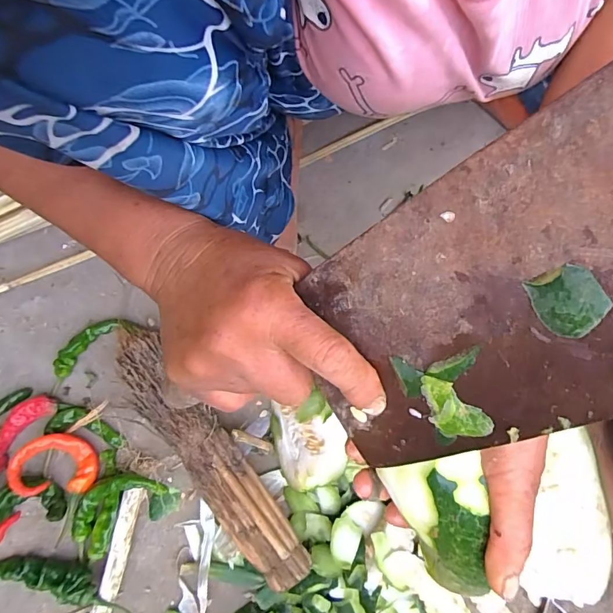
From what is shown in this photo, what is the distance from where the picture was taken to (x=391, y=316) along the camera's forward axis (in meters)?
0.202

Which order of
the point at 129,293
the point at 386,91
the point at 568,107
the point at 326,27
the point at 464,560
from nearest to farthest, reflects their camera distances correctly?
the point at 568,107, the point at 326,27, the point at 386,91, the point at 464,560, the point at 129,293

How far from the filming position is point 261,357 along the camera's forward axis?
0.683 ft

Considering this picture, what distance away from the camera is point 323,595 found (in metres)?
0.370

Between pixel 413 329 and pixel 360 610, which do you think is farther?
pixel 360 610

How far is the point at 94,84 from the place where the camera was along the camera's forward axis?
0.437ft

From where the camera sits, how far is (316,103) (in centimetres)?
30.9

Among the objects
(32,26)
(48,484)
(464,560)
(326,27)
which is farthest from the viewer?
(48,484)

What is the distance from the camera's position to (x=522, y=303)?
170mm

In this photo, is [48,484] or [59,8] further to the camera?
[48,484]

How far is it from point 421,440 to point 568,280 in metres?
0.104

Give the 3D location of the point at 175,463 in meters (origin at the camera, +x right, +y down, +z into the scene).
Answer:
(-0.125, 0.150, 0.419)

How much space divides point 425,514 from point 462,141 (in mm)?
407

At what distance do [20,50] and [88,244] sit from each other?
15.8 cm

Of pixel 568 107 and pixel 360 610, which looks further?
pixel 360 610

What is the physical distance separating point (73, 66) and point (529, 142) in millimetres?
149

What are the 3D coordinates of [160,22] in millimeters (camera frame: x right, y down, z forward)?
(-43, -84, 128)

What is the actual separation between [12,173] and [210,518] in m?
0.313

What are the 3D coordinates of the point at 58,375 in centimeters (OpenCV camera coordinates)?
(-24.1, 6.8, 42.8)

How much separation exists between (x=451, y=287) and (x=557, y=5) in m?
0.138

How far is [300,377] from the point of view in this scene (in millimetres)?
218

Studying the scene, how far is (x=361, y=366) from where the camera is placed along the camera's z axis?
20.2 cm

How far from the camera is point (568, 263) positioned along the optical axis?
0.158 meters
